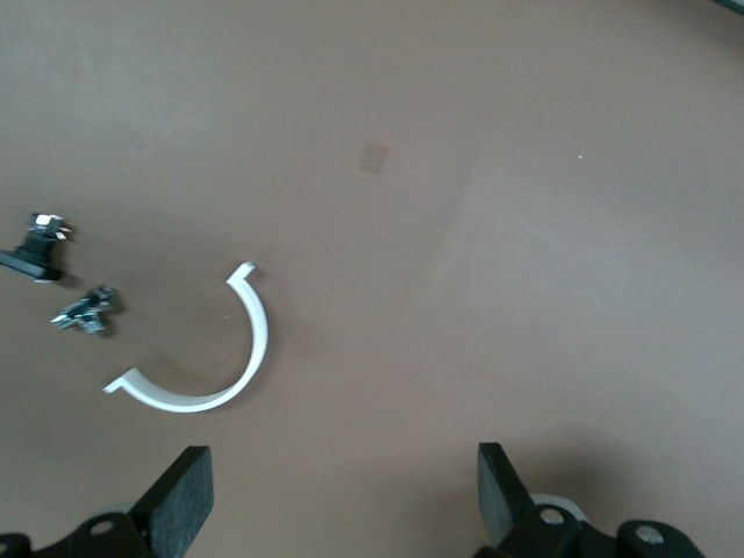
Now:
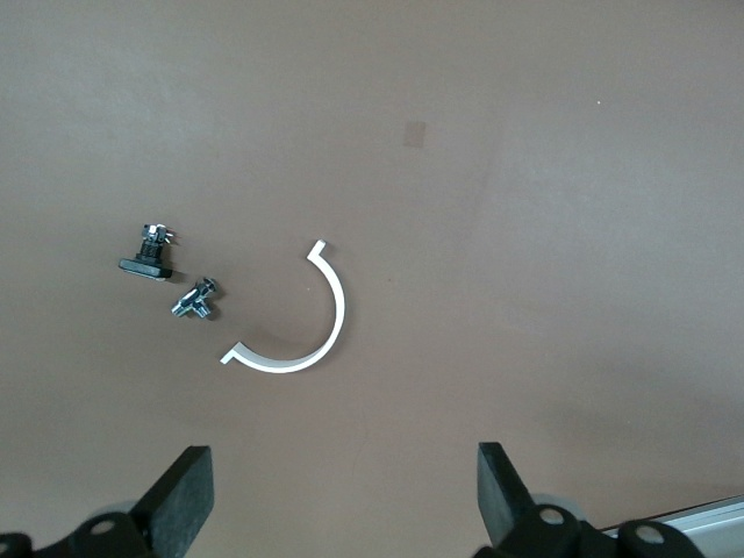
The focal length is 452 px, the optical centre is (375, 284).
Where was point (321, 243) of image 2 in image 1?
[248, 266]
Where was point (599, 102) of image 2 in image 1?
[579, 156]
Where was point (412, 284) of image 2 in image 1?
[348, 327]
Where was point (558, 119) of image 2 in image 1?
[534, 167]
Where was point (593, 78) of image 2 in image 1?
[576, 129]
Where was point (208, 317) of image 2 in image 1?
[99, 334]
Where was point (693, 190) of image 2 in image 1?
[666, 266]
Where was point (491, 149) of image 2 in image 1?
[457, 188]
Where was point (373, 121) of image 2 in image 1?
[328, 135]
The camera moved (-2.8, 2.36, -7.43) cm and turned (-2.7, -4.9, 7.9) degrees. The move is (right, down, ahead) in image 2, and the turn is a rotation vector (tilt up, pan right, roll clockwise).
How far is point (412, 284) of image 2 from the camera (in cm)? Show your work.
Match in image 1: (348, 327)
Lens distortion: small
Corrected for the turn = (348, 327) rotated by (2.7, 4.9, -7.9) degrees = (391, 306)
Shift in y = 306 − 284 = 22 px
Pixels from centre = 306 − 284 = 22 px
Depth = (focal length × move down − pixels from centre × move ahead) ÷ shift = (452 × 2.36 − 22 × (-7.43)) ÷ 22 = (1066.72 − (-163.46)) ÷ 22 = 1230.18 ÷ 22 = 55.9 cm
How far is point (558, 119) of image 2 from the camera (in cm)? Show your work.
Match in image 1: (534, 167)
Lens distortion: small
Corrected for the turn = (534, 167) rotated by (2.7, 4.9, -7.9) degrees = (561, 115)
Shift in y = 115 − 119 = -4 px, too small to triangulate
Depth ≈ 51.8 cm
